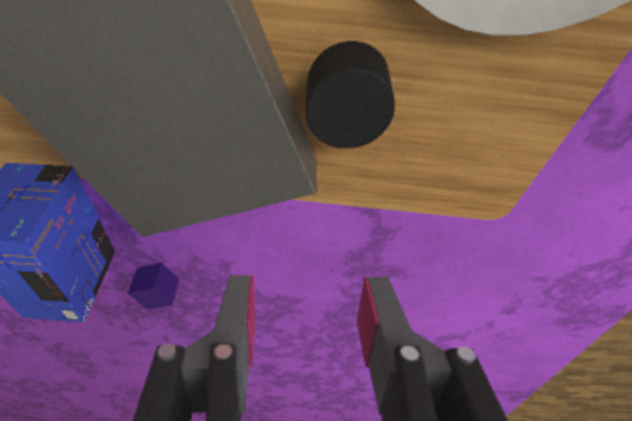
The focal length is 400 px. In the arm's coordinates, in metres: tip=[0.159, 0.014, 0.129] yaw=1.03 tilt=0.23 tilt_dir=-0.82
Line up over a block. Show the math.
Block: pixel (153, 286)
Going straight down, the gripper lands at: (313, 116)
Gap right in the image ~ -0.136 m
Gap up in the image ~ -0.188 m
Image right, in the arm's axes = (cos(yaw), sin(yaw)) = (cos(1.03), sin(1.03)) = (0.515, 0.857)
Image up, in the arm's axes = (-sin(yaw), cos(yaw)) = (-0.857, 0.515)
Move = gap right * image right + gap up * image up = -0.136 * (0.515, 0.857) + (-0.188) * (-0.857, 0.515) = (0.091, -0.213) m
Goal = tip + move = (0.159, 0.014) + (0.091, -0.213) = (0.250, -0.199) m
Distance to move = sqrt(0.091**2 + (-0.213)**2) = 0.232 m
Lined up before the move (within 0.02 m)? 0.232 >= 0.02, so no
